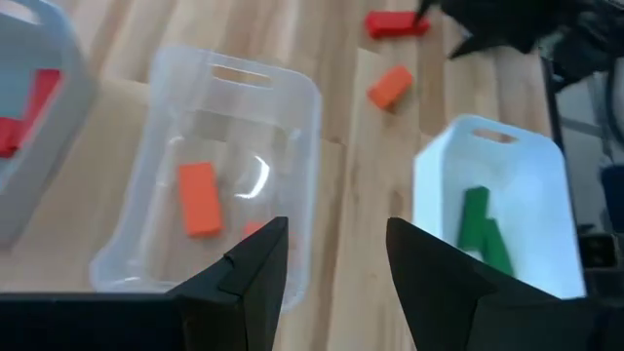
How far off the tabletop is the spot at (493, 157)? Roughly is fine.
3 centimetres
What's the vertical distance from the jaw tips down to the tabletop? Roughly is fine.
21 centimetres
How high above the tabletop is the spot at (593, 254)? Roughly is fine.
3 centimetres
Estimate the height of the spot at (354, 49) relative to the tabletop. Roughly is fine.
0 centimetres
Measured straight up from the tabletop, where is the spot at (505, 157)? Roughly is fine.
4 centimetres
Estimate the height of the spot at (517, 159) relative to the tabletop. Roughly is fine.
4 centimetres
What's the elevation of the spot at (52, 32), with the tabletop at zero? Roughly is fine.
5 centimetres
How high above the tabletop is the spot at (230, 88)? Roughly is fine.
0 centimetres
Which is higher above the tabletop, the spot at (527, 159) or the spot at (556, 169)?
the spot at (556, 169)
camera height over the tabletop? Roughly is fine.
31 centimetres
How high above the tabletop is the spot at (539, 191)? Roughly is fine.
5 centimetres
